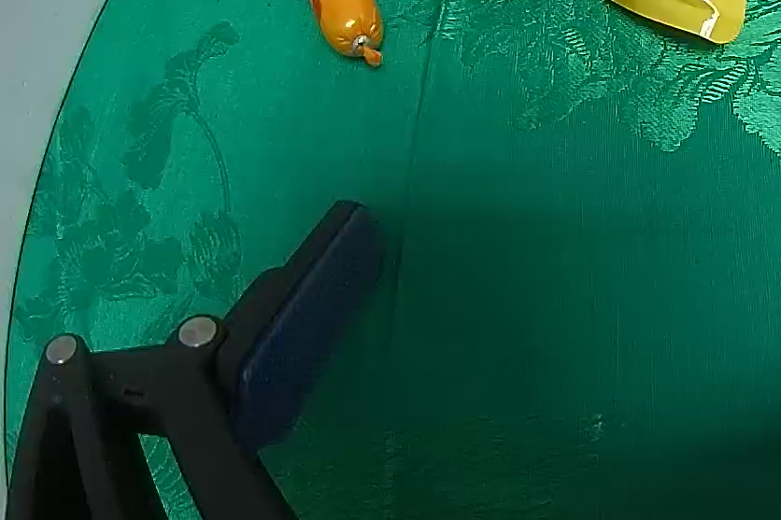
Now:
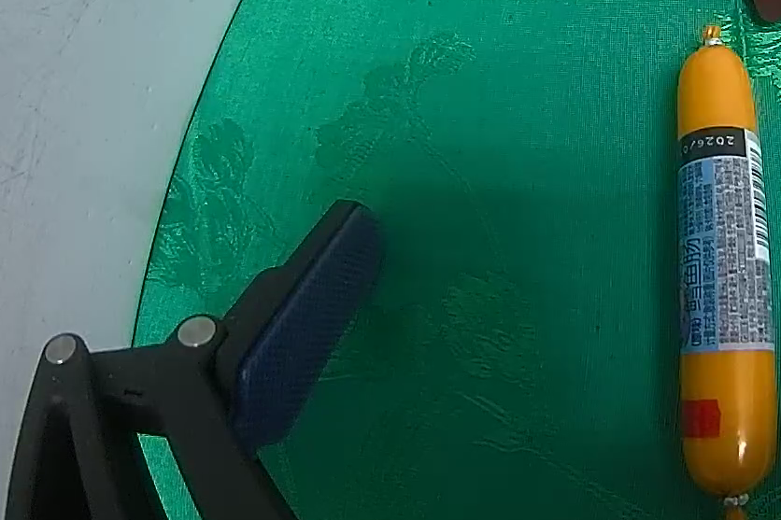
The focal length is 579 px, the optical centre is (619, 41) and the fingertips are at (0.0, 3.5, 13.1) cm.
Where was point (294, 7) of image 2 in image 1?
[133, 13]
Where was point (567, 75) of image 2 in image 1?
[301, 50]
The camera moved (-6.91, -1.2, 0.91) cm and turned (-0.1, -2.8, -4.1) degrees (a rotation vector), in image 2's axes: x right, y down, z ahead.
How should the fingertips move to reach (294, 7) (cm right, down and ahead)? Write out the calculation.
Same point in image 1: (133, 13)
Lens distortion: too large to triangulate
Depth by eye ≈ 15.0 cm
Right of the camera ≈ -9.5 cm
Down from the camera ≈ -1.0 cm
From the fingertips = (right, down, depth) − fingertips = (-9.5, -1.0, 15.0) − (0.0, 3.5, 13.1) = (-9.5, -4.5, 1.9) cm
Between the fingers? no
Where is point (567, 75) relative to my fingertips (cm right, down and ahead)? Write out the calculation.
Same point in image 1: (301, 50)
Lens distortion: too large to triangulate
Depth by eye ≈ 13.7 cm
Right of the camera = (x − centre x) × depth ÷ focal length = (567 − 619) × 13.7 ÷ 579 = -1.2 cm
Down from the camera = (y − centre y) × depth ÷ focal length = (75 − 41) × 13.7 ÷ 579 = 0.8 cm
From the fingertips = (right, down, depth) − fingertips = (-1.2, 0.8, 13.7) − (0.0, 3.5, 13.1) = (-1.2, -2.7, 0.6) cm
Between the fingers? no
